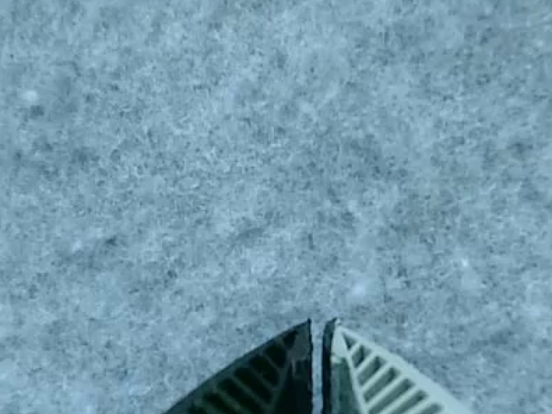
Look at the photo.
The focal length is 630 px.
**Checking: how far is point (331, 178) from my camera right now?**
around 12.5cm

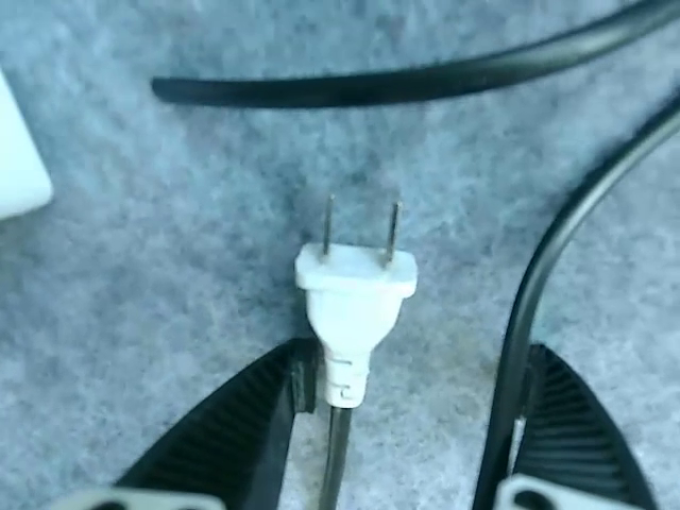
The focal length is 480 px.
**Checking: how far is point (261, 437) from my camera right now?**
around 9.1cm

